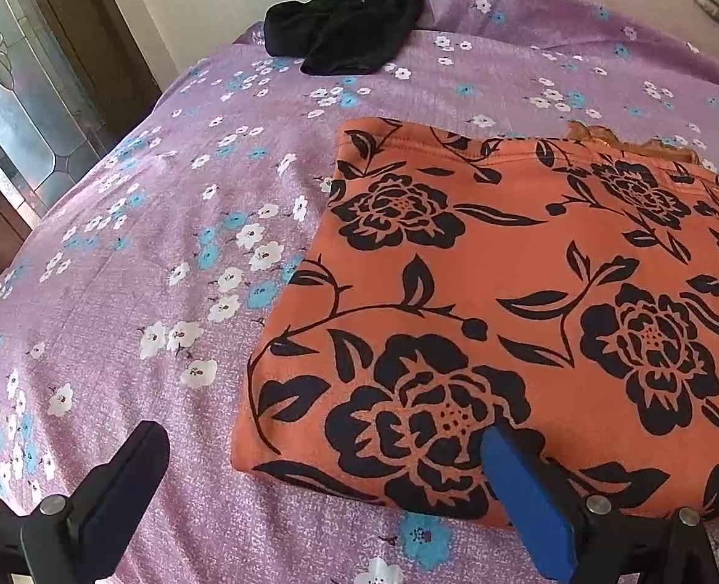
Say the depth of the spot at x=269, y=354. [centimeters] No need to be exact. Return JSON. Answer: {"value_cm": 15}
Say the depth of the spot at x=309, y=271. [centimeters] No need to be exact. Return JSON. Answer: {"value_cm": 18}
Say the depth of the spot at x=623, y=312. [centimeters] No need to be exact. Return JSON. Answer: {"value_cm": 14}
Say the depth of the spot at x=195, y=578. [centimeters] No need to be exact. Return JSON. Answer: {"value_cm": 12}
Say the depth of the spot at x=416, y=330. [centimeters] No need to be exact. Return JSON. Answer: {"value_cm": 15}
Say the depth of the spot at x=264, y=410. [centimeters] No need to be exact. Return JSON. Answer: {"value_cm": 14}
